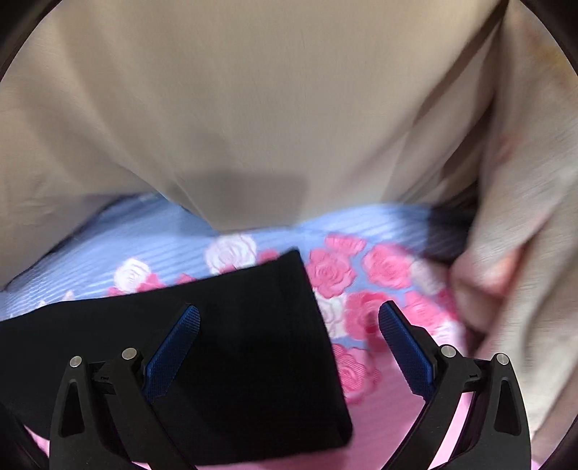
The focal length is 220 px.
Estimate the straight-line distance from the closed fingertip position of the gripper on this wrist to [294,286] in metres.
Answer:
0.01

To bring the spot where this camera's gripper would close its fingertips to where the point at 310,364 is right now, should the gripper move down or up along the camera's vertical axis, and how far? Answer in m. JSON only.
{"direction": "down", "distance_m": 0.031}

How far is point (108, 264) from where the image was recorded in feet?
0.52

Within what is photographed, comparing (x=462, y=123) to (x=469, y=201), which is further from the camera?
(x=469, y=201)

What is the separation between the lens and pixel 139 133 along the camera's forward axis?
0.281ft

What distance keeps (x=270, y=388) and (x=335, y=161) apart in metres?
0.13

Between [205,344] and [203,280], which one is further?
[203,280]

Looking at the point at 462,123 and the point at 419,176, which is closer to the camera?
the point at 462,123

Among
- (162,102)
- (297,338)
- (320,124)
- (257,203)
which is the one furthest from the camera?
(257,203)

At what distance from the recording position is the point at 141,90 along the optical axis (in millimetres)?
64

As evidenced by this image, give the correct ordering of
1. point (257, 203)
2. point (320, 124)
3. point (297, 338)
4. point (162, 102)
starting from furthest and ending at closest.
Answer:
1. point (257, 203)
2. point (297, 338)
3. point (320, 124)
4. point (162, 102)

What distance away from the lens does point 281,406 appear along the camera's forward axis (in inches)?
3.87

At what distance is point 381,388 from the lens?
9.9 cm

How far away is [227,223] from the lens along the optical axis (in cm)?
15.8

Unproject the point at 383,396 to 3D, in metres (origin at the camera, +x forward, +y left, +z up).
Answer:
(0.096, -0.052, -0.085)

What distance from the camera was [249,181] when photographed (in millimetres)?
124

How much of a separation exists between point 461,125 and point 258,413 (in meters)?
0.21

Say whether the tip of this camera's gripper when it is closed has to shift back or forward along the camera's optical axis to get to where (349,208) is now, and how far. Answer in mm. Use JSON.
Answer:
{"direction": "forward", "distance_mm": 32}

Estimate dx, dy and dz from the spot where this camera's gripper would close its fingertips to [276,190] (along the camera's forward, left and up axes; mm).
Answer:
(4, 9, 68)

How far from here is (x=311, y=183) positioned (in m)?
0.13

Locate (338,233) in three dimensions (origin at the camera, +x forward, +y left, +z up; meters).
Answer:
(0.154, -0.034, 0.007)

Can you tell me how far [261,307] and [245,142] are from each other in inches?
3.69

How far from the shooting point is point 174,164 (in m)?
0.11

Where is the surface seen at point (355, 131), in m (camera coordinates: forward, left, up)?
(0.103, -0.034, 0.059)

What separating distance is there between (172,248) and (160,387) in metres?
0.12

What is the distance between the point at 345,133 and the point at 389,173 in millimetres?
54

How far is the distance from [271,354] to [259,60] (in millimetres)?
144
